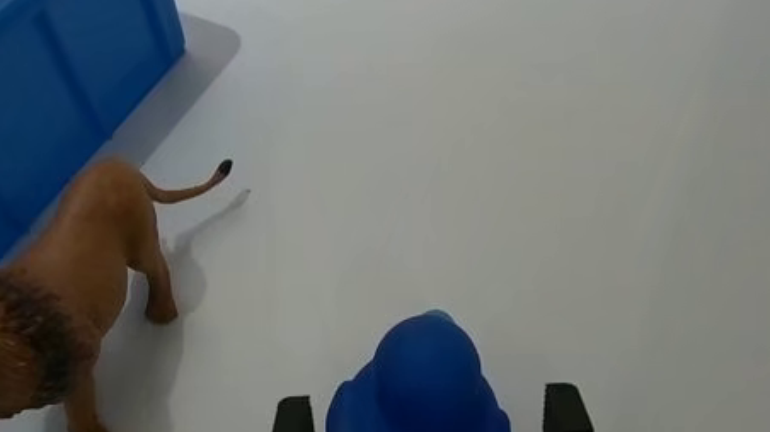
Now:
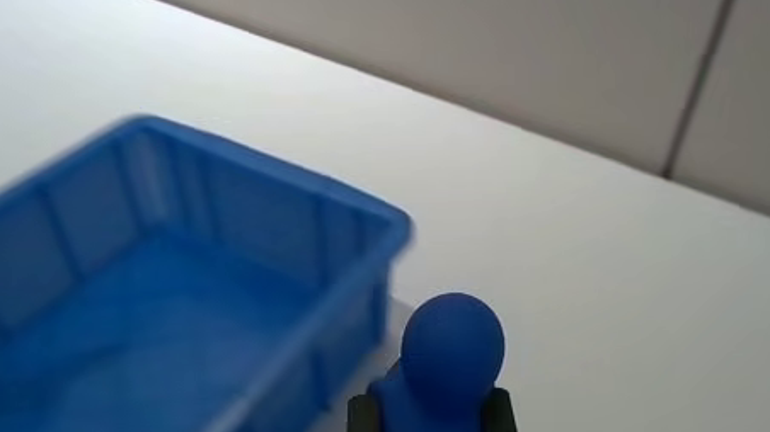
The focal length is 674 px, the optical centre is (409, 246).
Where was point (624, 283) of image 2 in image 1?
out of view
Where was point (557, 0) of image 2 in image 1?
out of view
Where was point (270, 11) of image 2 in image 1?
out of view
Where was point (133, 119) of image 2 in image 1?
out of view
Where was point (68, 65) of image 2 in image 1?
out of view
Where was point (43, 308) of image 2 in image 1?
out of view
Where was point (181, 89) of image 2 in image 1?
out of view
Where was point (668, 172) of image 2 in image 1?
out of view
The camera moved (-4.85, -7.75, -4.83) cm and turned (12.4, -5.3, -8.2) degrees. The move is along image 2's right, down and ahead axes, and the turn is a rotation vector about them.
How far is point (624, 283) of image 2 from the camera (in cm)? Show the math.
Match in image 1: out of view, so can't triangulate
Depth by eye: about 39.7 cm
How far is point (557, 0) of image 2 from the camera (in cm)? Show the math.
Match in image 1: out of view, so can't triangulate
Depth by eye: about 46.0 cm
